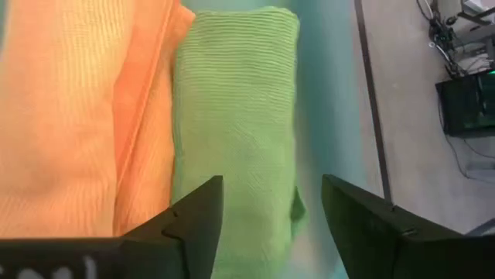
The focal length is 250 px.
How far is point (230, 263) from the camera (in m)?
0.144
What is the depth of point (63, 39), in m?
0.103
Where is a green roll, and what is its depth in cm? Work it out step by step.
Pixel: (231, 116)
Endpoints: (174, 145), (293, 141)
Apparent size = sqrt((293 - 174)^2 + (145 - 141)^2) = 119 px
Real size ≈ 7.3 cm
Distance = focal length * real size / apparent size = 250 * 7.3 / 119 = 15.3 cm
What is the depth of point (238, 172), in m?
0.144
